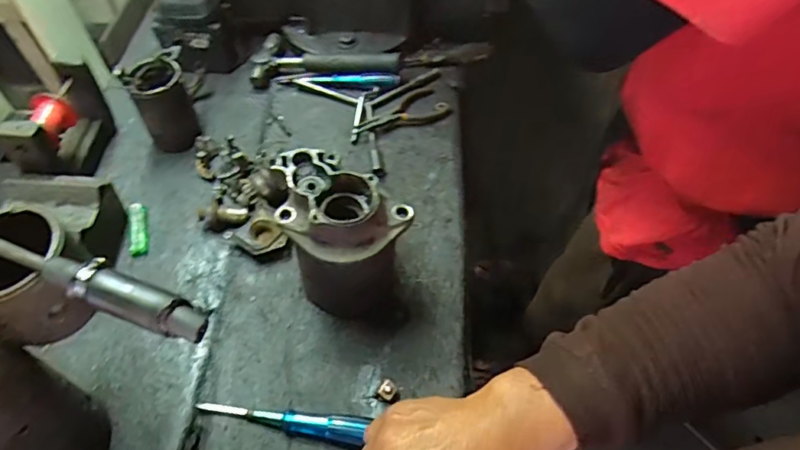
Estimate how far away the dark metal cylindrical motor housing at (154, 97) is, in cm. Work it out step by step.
Edge pixels: (142, 60), (190, 148)
True size ~ 14.3 cm
Size in the image = sqrt((190 - 142)**2 + (148 - 60)**2) = 100 px
Focal length ~ 520 px
Depth = focal length * true size / size in the image = 520 * 14.3 / 100 = 74.4 cm
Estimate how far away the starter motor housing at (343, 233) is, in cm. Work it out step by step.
Edge pixels: (333, 153), (333, 315)
True size ~ 17.7 cm
Size in the image = 315 - 153 = 162 px
Depth = focal length * true size / size in the image = 520 * 17.7 / 162 = 56.8 cm
